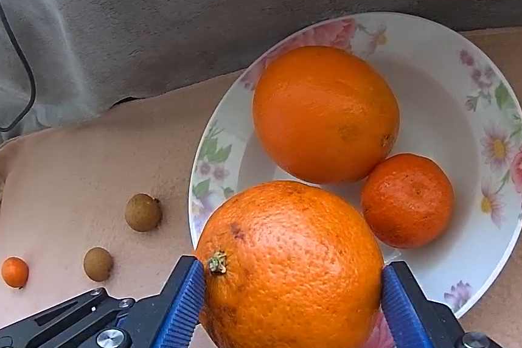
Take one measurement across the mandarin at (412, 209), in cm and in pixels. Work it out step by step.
Actual span ≈ 4.0 cm
Endpoints: (382, 161), (433, 241)
Span in the image = sqrt((433 - 382)^2 + (241 - 161)^2) = 95 px
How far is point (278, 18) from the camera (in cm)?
19.5
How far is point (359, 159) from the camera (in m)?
0.15
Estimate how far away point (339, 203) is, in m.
0.12
